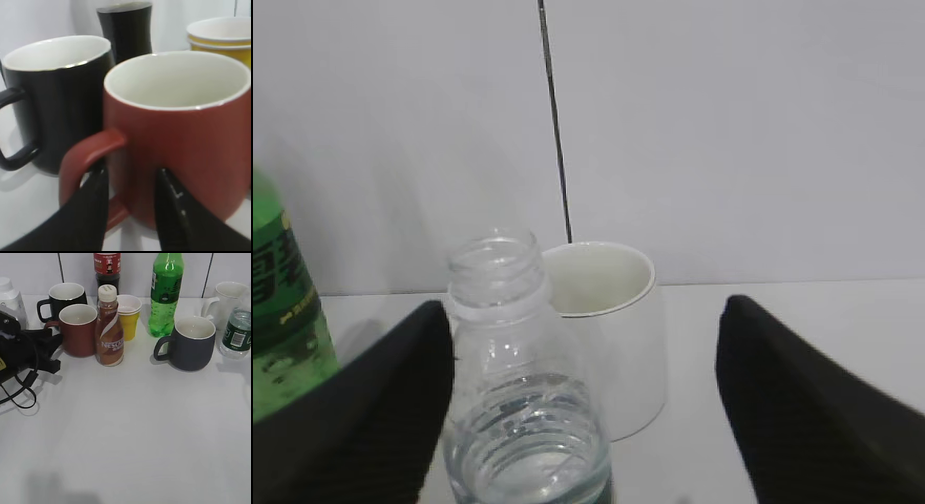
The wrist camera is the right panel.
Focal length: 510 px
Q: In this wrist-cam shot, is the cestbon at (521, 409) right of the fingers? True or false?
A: False.
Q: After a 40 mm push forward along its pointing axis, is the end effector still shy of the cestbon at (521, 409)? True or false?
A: False.
